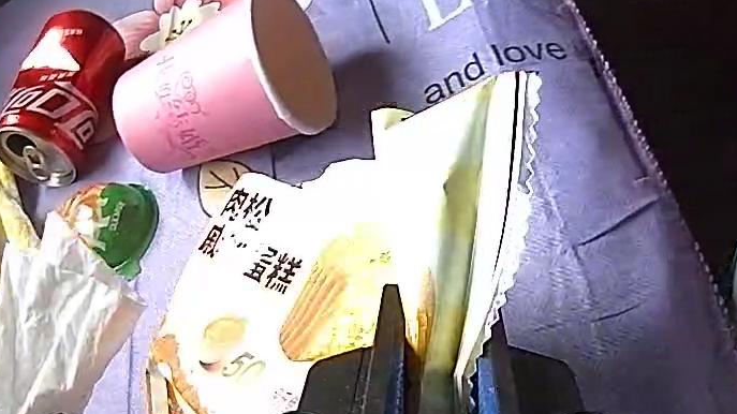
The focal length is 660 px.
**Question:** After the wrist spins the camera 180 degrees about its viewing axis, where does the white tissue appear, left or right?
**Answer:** Right

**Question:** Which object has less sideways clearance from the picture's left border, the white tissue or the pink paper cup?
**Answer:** The white tissue

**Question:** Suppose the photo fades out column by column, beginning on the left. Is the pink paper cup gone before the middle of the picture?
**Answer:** Yes

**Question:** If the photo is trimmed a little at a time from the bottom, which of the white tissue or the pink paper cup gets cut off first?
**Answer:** The white tissue

